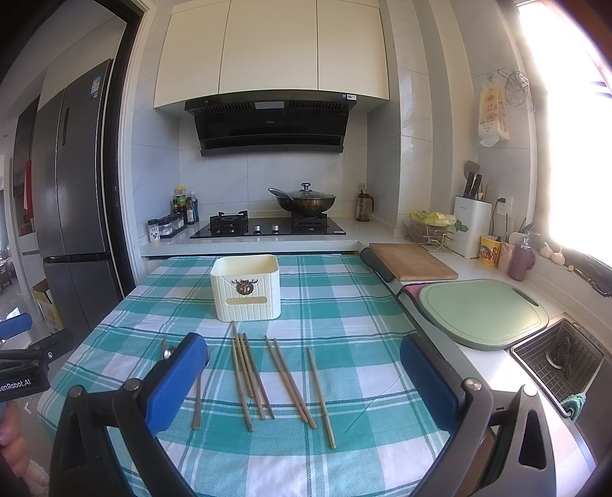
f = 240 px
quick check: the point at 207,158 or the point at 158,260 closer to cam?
The point at 158,260
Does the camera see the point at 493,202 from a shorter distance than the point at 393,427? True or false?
False
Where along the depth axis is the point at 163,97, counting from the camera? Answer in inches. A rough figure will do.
34 inches
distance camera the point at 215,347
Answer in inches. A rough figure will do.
18 inches
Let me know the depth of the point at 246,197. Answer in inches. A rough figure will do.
58 inches
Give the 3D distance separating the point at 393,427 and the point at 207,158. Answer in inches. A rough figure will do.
64 inches
